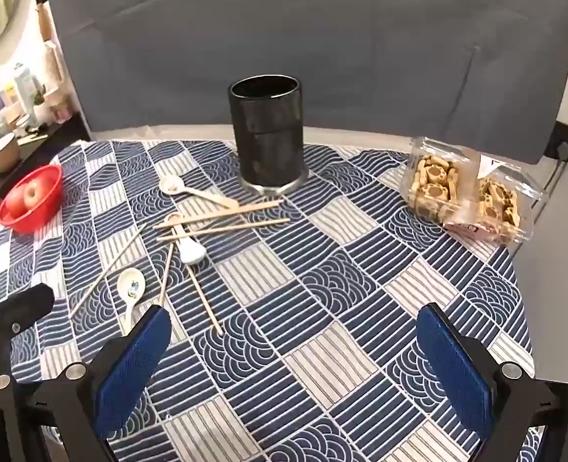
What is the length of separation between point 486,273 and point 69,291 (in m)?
0.586

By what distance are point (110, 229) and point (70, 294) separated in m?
0.130

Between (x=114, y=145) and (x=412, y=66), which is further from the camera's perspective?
(x=114, y=145)

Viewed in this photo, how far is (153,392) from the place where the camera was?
271mm

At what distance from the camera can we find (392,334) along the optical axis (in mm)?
306

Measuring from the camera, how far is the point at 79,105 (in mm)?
664

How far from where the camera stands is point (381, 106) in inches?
20.45

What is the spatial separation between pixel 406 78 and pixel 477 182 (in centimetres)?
22.2

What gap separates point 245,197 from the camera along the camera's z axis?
0.470 m

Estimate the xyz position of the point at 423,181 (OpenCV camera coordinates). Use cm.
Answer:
(20.8, -7.3, 41.9)

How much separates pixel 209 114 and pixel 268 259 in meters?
0.397

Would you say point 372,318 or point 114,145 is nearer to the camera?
point 372,318

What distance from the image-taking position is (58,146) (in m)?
0.634

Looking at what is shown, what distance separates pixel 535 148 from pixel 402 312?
0.498 meters

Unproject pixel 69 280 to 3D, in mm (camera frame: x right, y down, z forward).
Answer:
(-324, 76, 373)

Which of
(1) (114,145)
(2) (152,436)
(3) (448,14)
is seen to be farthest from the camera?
(1) (114,145)

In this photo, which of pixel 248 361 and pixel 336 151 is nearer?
pixel 248 361

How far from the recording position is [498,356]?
264 millimetres

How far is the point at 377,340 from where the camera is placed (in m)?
0.304

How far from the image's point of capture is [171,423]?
25.0 centimetres

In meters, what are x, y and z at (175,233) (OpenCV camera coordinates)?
(-0.158, 0.004, 0.424)

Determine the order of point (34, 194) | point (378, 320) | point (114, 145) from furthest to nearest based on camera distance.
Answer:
point (114, 145), point (34, 194), point (378, 320)

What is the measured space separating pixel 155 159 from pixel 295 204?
32.0 centimetres
